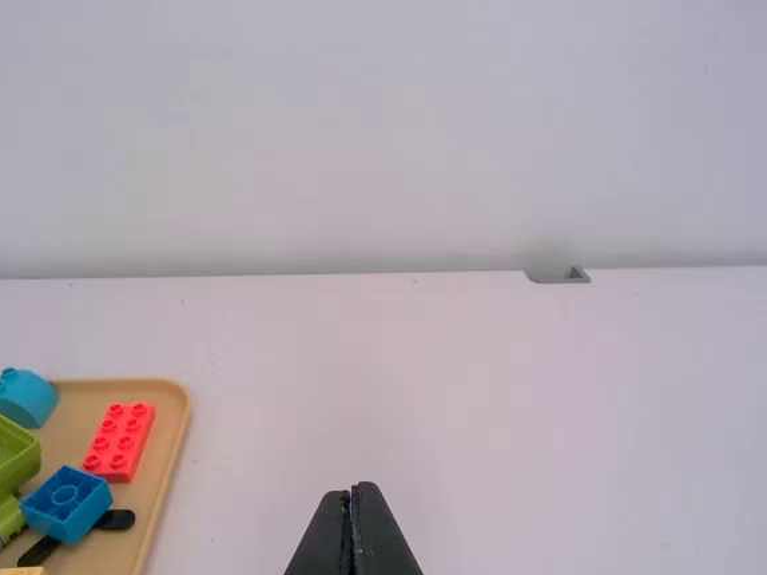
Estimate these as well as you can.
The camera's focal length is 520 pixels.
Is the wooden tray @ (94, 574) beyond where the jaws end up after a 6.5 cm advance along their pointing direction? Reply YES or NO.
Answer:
YES.
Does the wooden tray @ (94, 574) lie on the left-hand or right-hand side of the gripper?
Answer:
Left.
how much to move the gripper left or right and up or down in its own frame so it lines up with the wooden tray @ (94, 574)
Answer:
Left 13.7 cm, down 16.7 cm.
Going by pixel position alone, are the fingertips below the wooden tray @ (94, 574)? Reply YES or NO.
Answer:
NO.
